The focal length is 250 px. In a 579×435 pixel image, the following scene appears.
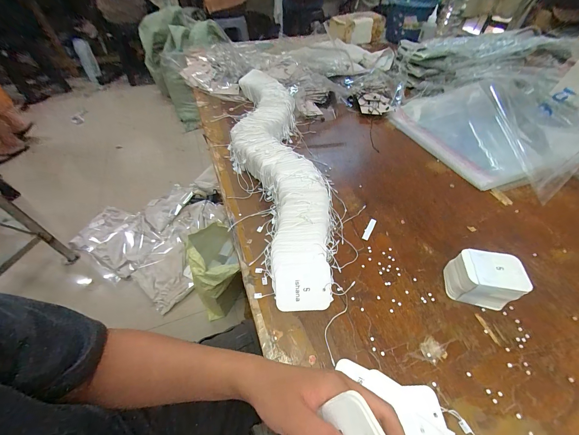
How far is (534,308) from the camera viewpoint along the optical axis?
32.6 centimetres

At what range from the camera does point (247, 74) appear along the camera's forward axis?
0.661 meters

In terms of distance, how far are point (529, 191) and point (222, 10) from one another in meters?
2.290

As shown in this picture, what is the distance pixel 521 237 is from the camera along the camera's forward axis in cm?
39.7

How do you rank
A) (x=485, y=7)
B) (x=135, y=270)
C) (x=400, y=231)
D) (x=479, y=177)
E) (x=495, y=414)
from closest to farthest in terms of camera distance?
(x=495, y=414)
(x=400, y=231)
(x=479, y=177)
(x=135, y=270)
(x=485, y=7)

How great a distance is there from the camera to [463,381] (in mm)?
276

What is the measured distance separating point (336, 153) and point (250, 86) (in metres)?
0.312

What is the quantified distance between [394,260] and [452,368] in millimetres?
142

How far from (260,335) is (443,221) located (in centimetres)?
34.9

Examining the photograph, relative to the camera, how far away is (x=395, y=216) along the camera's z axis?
1.401ft

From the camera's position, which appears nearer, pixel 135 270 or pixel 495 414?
pixel 495 414

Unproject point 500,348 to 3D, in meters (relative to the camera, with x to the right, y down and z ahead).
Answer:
(0.253, 0.157, 0.297)

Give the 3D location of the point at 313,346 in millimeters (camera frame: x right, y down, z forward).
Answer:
(29, 154, 296)

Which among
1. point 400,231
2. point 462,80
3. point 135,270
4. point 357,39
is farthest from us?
point 135,270

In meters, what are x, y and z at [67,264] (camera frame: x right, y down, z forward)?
(-0.995, 0.210, 1.115)

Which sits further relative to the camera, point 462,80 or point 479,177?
point 462,80

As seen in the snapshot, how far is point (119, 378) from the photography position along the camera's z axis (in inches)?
10.60

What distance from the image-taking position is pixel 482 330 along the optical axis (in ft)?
1.018

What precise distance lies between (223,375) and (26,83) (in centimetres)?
280.7

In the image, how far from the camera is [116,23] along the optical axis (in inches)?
77.58

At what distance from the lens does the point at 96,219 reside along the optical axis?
126.1 centimetres

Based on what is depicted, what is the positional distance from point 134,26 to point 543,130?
2.556 metres

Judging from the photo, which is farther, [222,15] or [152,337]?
[222,15]
